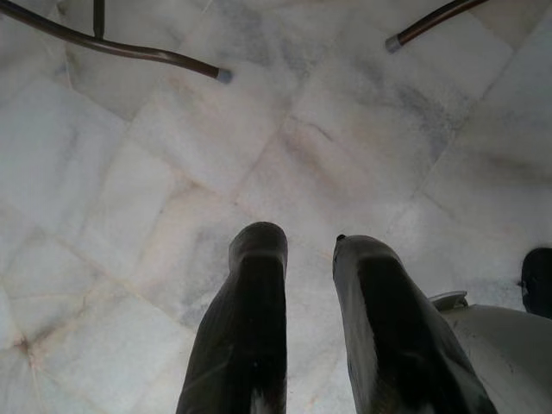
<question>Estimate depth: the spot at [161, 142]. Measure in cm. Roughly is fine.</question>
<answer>69 cm</answer>
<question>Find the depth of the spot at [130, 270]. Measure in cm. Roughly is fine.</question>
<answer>68 cm</answer>
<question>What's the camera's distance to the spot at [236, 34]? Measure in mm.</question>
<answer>688 mm</answer>
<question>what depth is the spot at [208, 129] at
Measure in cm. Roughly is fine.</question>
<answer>68 cm</answer>
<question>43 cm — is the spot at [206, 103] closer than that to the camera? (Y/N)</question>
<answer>N</answer>
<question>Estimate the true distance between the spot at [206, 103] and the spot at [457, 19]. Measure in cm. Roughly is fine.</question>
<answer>49 cm</answer>
